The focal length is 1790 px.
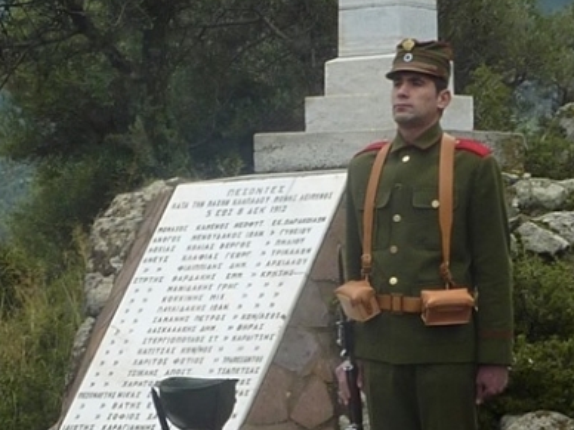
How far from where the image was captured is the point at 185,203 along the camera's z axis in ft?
32.8

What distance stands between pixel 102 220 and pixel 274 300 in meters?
2.10

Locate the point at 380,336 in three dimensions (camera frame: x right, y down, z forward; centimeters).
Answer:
(37, 48, 717)

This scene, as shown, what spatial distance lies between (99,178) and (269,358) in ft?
27.2

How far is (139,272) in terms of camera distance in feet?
31.8

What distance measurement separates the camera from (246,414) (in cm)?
855

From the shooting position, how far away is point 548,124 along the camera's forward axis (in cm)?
1350

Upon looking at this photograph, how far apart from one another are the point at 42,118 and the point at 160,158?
196 centimetres

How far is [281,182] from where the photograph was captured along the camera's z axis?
9708mm

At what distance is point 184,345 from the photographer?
9.03 m

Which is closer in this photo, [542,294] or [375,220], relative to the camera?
[375,220]

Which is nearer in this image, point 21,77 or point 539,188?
point 539,188

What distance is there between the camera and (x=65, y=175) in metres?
17.2

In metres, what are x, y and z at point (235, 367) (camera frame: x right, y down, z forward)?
(-0.25, 0.75, 8.80)

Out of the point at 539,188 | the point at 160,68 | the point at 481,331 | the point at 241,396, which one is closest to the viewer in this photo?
the point at 481,331

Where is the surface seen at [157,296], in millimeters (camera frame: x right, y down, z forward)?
(-683, 430, 9455)

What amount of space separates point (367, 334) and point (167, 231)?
2.84m

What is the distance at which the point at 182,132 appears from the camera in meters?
16.7

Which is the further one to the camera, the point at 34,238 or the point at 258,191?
the point at 34,238

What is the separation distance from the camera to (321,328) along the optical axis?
8934 millimetres

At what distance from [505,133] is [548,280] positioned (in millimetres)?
2003

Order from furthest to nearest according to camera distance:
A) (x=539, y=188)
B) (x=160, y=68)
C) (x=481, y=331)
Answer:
(x=160, y=68), (x=539, y=188), (x=481, y=331)

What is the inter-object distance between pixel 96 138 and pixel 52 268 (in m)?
3.15
